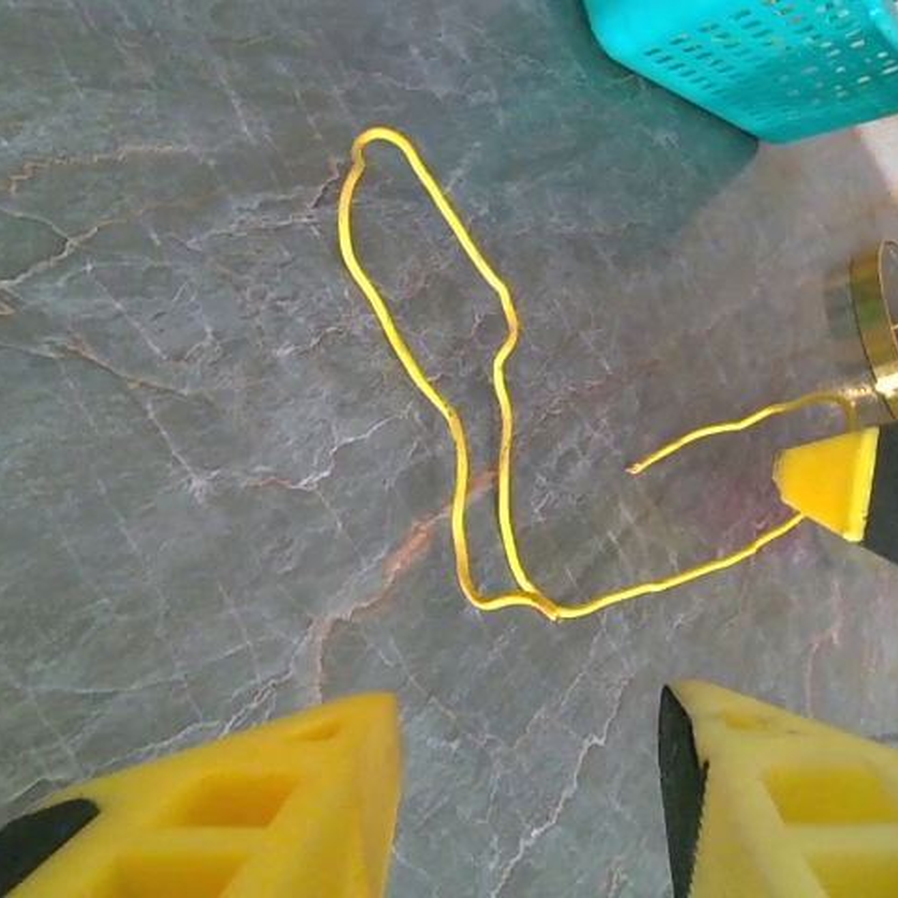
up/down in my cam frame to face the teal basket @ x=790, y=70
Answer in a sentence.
In the wrist camera image, pointing straight at the teal basket requires the gripper to move up.
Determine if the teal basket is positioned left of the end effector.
no
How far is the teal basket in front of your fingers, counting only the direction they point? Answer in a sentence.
The axial distance from the jaws to the teal basket is 318 millimeters.
